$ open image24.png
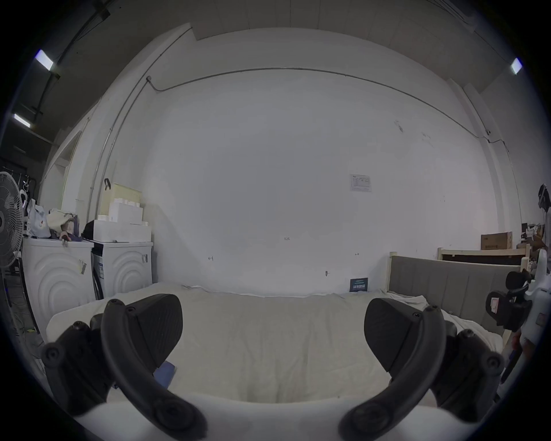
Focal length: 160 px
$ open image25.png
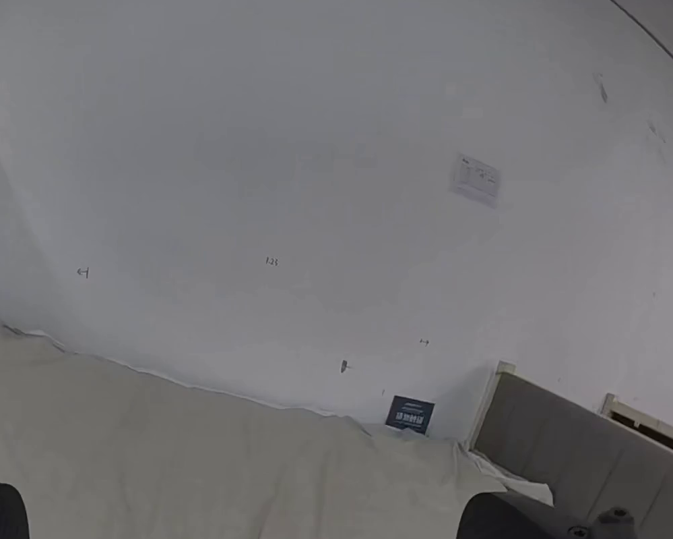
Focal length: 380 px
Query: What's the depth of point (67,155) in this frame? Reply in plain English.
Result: Measured from the camera, point (67,155) is 3.6 ft away.
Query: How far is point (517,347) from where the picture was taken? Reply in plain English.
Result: As far as I can tell, point (517,347) is 4.9 ft from the camera.
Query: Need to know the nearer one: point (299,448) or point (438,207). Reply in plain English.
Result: Out of point (299,448) and point (438,207), closest to the camera is point (299,448).
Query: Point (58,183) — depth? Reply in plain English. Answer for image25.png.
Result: The camera sees point (58,183) at a depth of 3.6 ft.
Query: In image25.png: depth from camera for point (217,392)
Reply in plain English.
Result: From where the picture was taken, point (217,392) is about 3.7 ft away.
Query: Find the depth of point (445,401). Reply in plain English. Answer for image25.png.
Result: In camera coordinates, point (445,401) has a depth of 4.6 ft.
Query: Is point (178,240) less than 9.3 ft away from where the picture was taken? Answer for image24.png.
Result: Yes.
